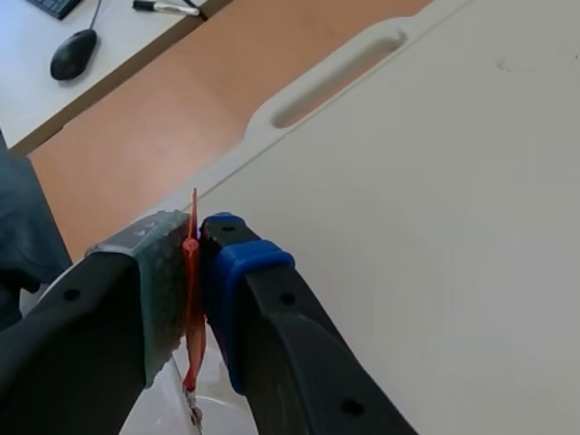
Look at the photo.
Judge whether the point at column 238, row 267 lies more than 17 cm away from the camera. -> no
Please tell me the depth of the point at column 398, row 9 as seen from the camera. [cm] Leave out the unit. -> 67.9
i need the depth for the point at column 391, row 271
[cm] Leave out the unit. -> 28.3
